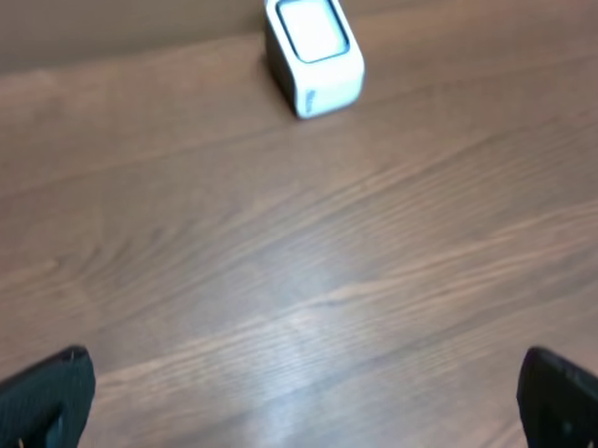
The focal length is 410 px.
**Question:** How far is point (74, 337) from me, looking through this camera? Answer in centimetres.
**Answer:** ~36.0 centimetres.

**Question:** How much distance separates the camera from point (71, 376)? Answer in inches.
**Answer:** ~3.4 inches.

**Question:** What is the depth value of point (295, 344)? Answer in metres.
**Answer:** ~0.377 metres.

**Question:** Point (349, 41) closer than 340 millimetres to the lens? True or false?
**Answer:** False.

